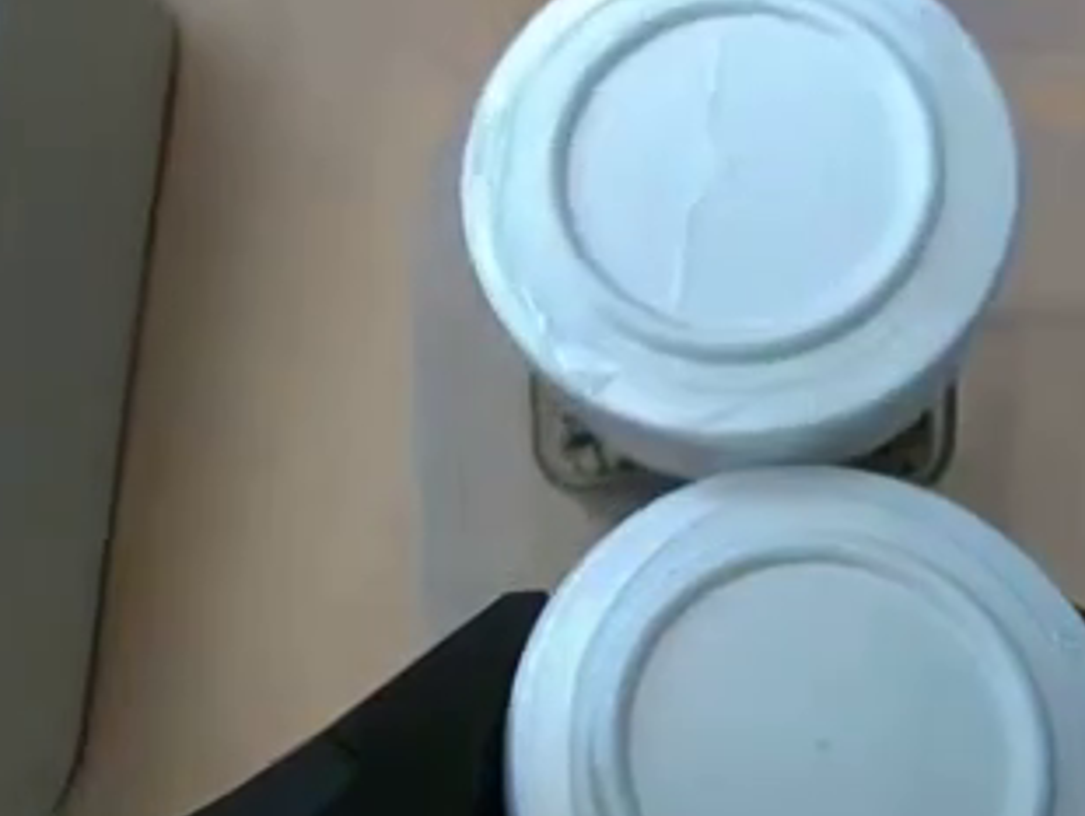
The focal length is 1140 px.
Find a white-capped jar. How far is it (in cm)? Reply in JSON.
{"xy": [747, 173], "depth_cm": 8.3}
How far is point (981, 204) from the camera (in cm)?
8.2
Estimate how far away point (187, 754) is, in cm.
20.1
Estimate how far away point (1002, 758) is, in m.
0.075
